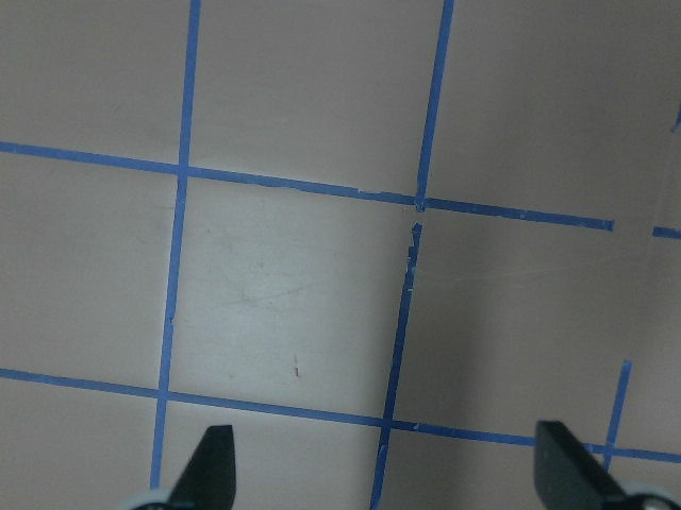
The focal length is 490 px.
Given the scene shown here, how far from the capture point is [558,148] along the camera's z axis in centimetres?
48.6

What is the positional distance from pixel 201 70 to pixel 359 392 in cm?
36.4

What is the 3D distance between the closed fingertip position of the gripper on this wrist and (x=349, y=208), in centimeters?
35.2

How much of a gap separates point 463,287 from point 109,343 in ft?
1.232

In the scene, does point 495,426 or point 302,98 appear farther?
point 495,426

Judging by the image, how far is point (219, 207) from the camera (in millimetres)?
498

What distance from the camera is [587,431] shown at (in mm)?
527

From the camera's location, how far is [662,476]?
0.533 m

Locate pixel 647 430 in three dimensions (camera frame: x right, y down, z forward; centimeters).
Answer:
(32.5, 19.0, 52.6)

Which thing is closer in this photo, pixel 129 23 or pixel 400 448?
pixel 129 23

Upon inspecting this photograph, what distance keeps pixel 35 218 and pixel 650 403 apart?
0.671 meters

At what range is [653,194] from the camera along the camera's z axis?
0.491 meters

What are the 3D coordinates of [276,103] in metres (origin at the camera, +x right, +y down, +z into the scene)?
(-0.068, -0.148, 0.483)

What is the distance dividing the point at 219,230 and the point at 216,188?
4.2 cm

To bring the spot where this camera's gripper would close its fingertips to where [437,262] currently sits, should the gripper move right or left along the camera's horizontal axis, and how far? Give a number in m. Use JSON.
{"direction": "right", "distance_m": 0.083}

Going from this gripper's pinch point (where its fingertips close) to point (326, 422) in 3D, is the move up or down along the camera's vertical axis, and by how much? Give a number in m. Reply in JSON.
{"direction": "down", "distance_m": 0.122}

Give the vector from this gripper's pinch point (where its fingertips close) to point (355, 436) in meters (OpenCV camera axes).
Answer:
(0.000, 0.138, 0.370)

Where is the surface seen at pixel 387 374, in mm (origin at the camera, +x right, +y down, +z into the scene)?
(45, 128, 520)

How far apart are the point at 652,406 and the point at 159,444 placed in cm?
53.2

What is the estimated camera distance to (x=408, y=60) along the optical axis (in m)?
0.476

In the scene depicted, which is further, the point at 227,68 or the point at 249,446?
the point at 249,446

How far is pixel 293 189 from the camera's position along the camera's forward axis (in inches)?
19.48

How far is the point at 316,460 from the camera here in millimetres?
534

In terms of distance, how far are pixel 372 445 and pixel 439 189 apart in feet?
0.926

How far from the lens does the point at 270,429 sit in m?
0.530
